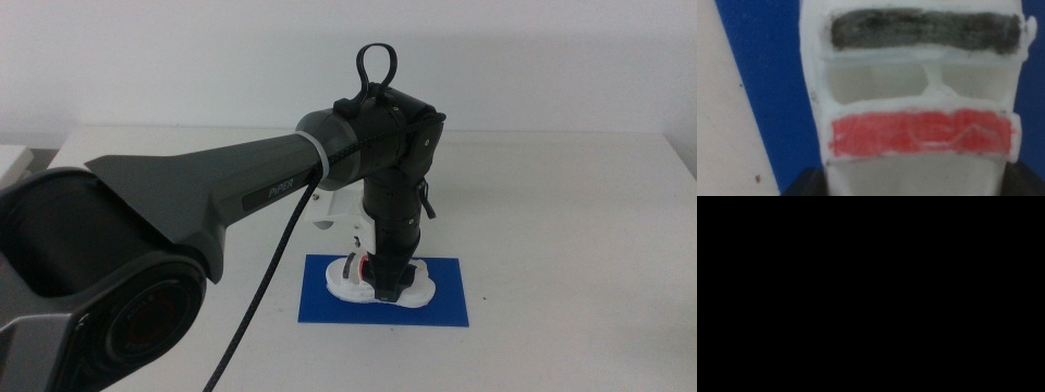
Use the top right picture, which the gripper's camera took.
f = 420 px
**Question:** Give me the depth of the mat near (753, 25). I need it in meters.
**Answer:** 0.141 meters.

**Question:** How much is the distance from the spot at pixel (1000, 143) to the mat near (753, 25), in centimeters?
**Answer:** 8.9 centimeters.

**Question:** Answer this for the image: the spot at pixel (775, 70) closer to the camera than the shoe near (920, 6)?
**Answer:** No.

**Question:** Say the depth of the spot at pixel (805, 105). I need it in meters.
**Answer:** 0.153 meters.

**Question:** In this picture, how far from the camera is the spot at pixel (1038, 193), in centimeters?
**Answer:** 9.3 centimeters.

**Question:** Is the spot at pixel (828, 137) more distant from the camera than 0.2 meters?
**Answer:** No.

